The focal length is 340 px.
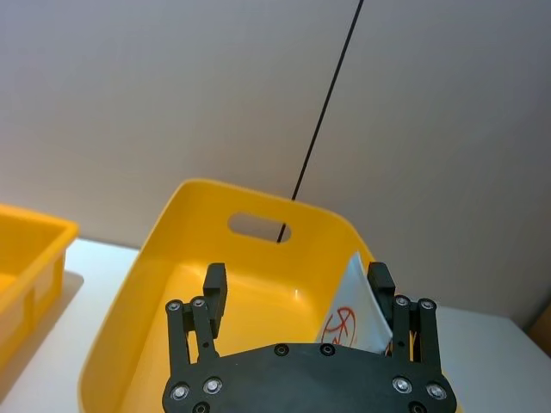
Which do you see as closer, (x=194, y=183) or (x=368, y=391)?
(x=368, y=391)

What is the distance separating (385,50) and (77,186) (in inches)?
14.93

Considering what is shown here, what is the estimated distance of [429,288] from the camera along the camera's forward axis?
0.517 metres

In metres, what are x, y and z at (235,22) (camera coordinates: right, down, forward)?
(-0.042, -0.184, 0.337)

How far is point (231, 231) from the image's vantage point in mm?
416

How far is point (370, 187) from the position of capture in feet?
1.417

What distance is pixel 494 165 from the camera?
43.6 cm

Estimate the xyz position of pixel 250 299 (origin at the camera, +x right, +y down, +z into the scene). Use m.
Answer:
(-0.032, 0.114, 0.413)

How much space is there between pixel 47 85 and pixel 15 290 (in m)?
0.219

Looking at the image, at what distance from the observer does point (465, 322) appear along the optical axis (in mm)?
511

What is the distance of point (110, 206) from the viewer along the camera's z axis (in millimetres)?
405

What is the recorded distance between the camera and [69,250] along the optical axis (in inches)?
15.29

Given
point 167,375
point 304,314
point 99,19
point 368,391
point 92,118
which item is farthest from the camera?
point 304,314

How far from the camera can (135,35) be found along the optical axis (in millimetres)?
332

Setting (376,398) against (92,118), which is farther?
(92,118)

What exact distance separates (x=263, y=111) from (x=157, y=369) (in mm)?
277

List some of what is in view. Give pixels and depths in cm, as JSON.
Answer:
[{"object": "deep yellow bin", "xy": [204, 196], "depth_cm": 38.8}]

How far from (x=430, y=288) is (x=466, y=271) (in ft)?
0.194
